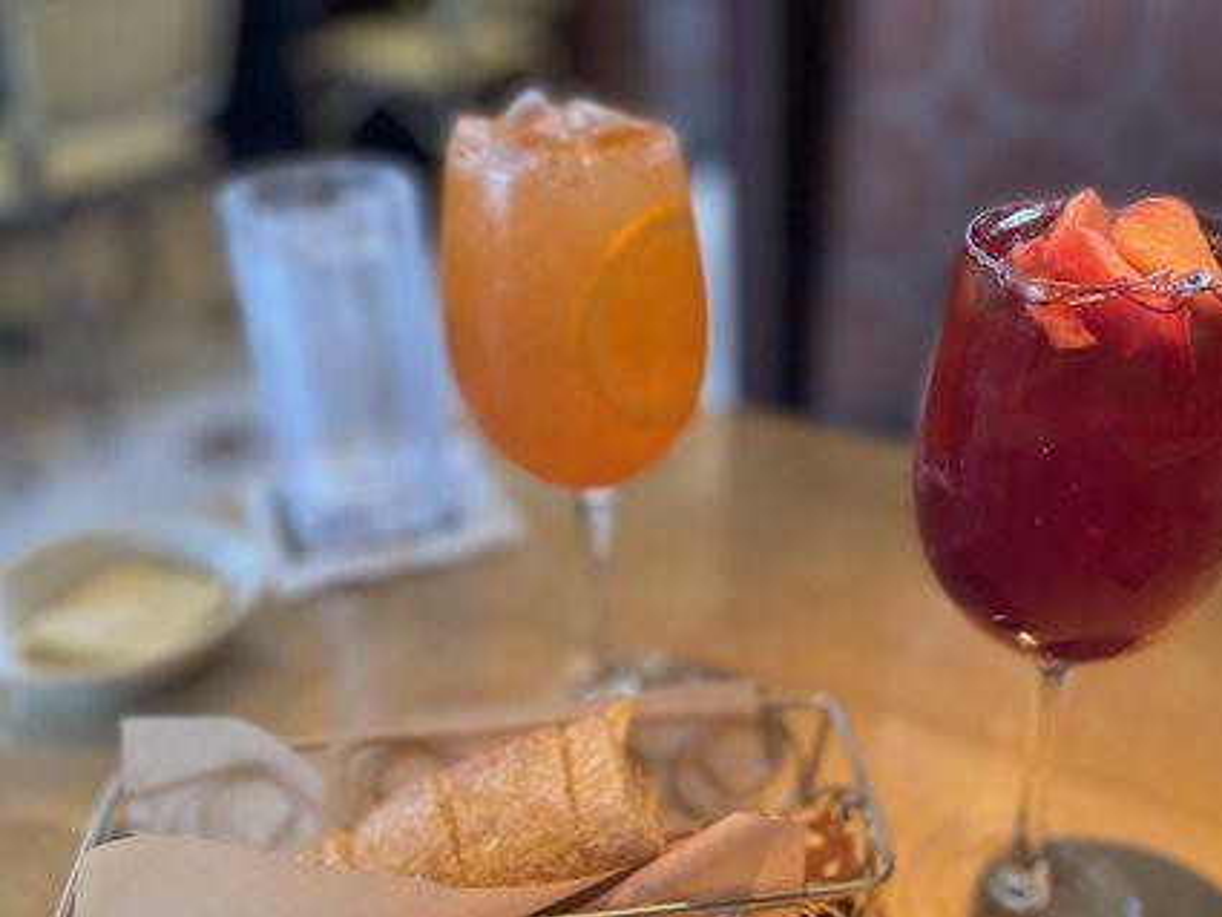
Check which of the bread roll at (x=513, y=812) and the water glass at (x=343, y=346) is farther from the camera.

the water glass

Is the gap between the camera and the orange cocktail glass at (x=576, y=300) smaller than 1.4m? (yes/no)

yes

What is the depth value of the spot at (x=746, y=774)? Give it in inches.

24.9in

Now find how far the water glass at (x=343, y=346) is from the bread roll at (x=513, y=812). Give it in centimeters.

34.9cm

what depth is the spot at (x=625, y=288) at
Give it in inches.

24.9in

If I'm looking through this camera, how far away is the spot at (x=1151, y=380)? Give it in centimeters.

51.9cm

